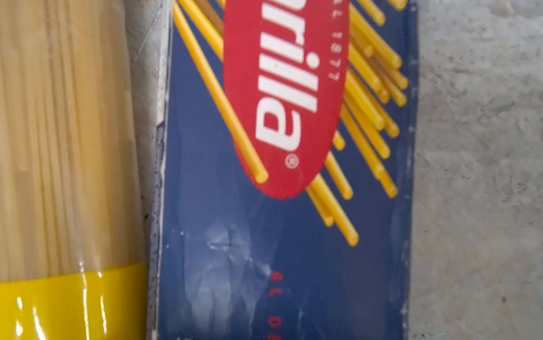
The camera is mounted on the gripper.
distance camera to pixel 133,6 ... 132 millimeters
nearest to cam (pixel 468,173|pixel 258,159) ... Pixel 258,159
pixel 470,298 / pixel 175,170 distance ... 115 millimeters
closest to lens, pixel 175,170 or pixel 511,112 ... Pixel 175,170
